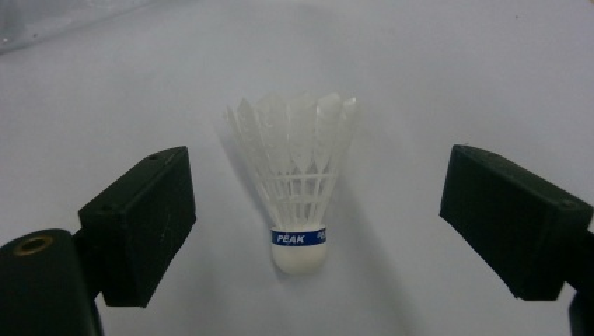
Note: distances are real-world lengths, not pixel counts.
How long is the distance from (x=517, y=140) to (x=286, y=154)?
13.9cm

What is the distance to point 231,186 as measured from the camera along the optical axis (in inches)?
6.50

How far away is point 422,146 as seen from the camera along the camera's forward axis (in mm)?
172

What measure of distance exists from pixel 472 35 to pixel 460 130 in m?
0.07

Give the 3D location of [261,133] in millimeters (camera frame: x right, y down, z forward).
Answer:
(-14, -14, 125)

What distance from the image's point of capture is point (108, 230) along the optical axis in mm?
65

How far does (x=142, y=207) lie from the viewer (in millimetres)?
73

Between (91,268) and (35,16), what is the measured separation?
217mm

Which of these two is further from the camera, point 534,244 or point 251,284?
point 251,284

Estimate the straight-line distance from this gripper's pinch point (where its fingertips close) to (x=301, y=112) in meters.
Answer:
0.03

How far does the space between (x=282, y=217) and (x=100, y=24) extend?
17.9 cm

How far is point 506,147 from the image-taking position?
17.2 centimetres

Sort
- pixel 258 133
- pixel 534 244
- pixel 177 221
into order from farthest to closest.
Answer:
pixel 258 133 > pixel 177 221 > pixel 534 244

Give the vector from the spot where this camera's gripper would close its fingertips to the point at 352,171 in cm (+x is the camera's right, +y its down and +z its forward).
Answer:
(2.2, -0.7, 5.5)

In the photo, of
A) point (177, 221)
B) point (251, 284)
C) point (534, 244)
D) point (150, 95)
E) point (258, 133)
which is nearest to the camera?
point (534, 244)

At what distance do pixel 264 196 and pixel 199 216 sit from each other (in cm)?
4.5

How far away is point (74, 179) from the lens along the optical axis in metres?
0.17

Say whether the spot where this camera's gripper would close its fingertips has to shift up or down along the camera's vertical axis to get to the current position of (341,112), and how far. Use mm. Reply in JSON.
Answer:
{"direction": "up", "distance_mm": 32}

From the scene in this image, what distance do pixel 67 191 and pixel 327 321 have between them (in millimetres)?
153

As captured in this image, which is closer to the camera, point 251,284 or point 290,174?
point 290,174

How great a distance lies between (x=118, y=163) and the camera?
6.65 inches

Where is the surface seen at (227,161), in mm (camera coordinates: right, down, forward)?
(-38, -4, 169)

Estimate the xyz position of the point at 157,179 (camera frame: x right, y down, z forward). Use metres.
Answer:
(-0.037, 0.003, 0.081)

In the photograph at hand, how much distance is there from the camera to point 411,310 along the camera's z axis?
14.7 cm

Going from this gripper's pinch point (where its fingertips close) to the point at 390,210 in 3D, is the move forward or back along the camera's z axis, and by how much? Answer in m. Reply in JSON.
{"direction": "forward", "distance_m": 0.049}

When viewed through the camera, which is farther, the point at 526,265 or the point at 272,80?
the point at 272,80

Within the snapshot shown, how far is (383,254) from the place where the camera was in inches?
6.10
